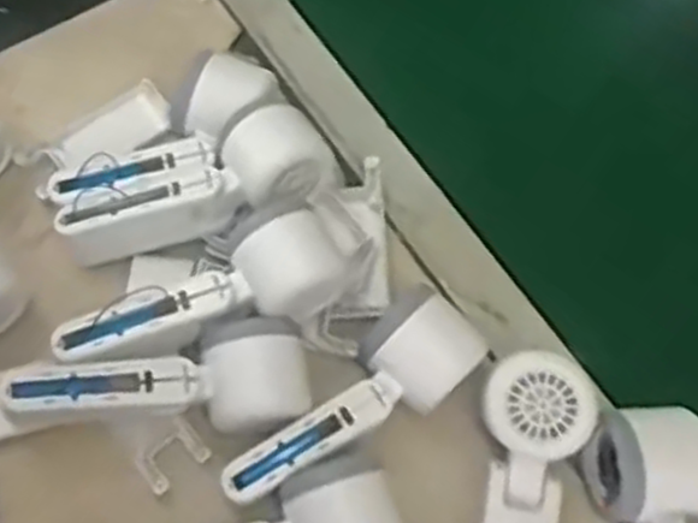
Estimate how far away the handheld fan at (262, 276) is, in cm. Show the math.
Endpoints: (59, 360), (326, 227)
True size ≈ 16.9 cm
Apparent size = √((326 - 59)² + (360 - 227)²) = 298 px
Focal length ≈ 910 px
Distance = focal length × true size / apparent size = 910 × 16.9 / 298 = 51.6 cm
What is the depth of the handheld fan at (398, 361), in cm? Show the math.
Endpoints: (241, 505), (449, 302)
True size ≈ 16.1 cm
Apparent size = √((449 - 241)² + (505 - 302)²) = 291 px
Distance = focal length × true size / apparent size = 910 × 16.1 / 291 = 50.3 cm
